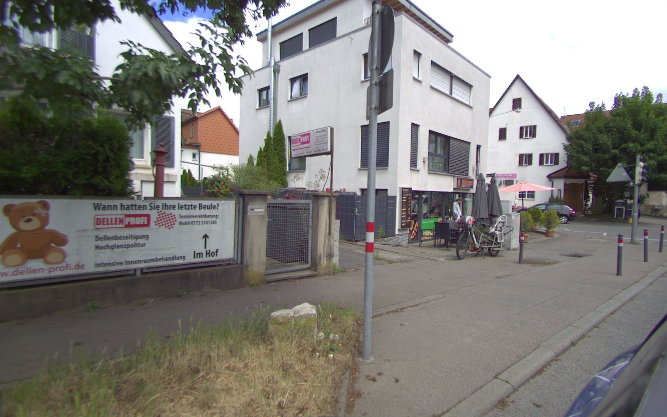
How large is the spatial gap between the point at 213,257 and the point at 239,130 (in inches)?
628

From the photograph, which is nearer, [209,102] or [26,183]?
[209,102]

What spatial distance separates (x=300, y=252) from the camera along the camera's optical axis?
6.70 metres

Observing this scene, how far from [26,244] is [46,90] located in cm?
313

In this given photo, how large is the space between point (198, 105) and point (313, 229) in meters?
4.77

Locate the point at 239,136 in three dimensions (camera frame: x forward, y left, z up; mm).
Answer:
(20073, 5185, 3844)

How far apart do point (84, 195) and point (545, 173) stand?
35224 mm

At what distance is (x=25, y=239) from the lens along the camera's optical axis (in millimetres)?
3899

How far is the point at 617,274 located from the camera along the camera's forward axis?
7.27 m

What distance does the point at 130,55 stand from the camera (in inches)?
62.6

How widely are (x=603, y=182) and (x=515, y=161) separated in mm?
6996

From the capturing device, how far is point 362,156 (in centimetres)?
1385

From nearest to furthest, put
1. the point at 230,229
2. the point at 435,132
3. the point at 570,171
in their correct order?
the point at 230,229
the point at 435,132
the point at 570,171

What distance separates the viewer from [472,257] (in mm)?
9210

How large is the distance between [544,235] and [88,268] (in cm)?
1753

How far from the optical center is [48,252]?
4.04 meters

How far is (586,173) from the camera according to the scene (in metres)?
29.0

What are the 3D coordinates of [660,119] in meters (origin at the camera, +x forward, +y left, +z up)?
(23.35, -22.48, 5.58)

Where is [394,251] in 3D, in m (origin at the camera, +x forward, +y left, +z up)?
(9.61, -1.82, -1.25)

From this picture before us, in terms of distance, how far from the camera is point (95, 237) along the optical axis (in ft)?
14.2

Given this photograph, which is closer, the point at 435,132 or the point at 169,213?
the point at 169,213

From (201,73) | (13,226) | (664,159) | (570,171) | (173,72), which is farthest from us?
(570,171)

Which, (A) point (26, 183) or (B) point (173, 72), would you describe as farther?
(A) point (26, 183)
